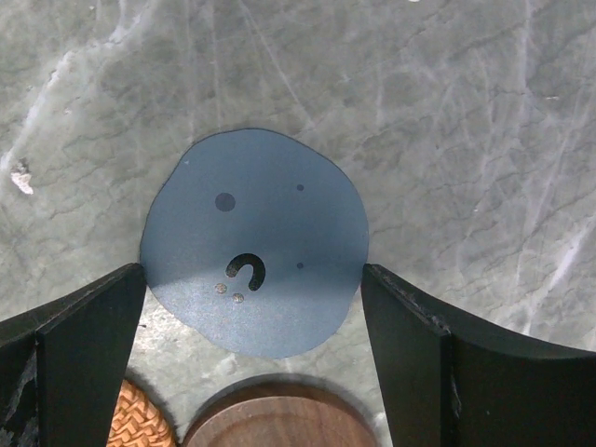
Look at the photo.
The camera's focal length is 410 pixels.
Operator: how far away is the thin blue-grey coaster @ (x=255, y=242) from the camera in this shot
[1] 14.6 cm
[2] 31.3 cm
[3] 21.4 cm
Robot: [1]
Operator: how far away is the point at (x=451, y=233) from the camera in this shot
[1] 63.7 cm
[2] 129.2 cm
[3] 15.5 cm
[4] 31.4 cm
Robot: [3]
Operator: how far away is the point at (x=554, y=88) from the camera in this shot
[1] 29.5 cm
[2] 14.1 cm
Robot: [2]
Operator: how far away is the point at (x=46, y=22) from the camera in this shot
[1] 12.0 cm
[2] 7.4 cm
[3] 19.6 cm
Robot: [1]
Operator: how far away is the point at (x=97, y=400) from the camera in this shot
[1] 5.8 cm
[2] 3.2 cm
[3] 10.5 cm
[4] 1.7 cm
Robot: [3]
